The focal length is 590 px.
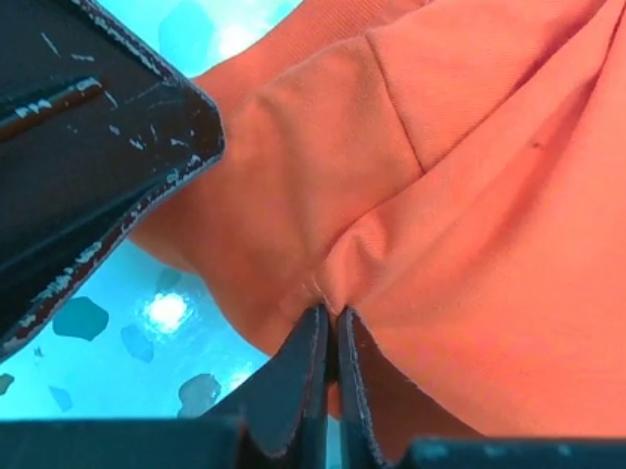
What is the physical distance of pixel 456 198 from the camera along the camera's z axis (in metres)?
0.130

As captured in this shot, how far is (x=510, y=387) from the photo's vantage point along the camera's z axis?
0.148 m

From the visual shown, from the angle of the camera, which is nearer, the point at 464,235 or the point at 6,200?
the point at 6,200

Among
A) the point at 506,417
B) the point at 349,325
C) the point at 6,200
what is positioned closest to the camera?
the point at 6,200

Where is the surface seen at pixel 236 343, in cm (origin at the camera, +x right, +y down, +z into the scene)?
(-2.1, 3.0, 16.0)

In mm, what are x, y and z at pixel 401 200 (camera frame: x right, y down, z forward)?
(20, -8, 132)

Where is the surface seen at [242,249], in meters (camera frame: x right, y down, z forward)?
(-0.017, 0.004, 0.143)

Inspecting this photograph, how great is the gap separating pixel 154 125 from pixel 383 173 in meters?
0.051

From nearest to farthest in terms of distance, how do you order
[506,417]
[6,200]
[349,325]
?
1. [6,200]
2. [349,325]
3. [506,417]

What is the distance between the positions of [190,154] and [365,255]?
0.045 meters

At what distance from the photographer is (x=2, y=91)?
82 mm

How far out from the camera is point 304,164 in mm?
135

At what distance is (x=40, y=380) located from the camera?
6.38 inches

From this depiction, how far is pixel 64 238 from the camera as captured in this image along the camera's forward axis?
0.302 ft

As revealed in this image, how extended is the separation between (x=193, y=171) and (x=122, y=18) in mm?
69

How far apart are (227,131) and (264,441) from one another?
8.5 cm

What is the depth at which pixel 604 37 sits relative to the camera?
12.9 centimetres

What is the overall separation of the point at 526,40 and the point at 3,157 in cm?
10.7

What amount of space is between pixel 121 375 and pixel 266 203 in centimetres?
6.6

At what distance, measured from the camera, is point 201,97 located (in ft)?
0.391

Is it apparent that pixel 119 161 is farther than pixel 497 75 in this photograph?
No

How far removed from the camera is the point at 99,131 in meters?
0.097
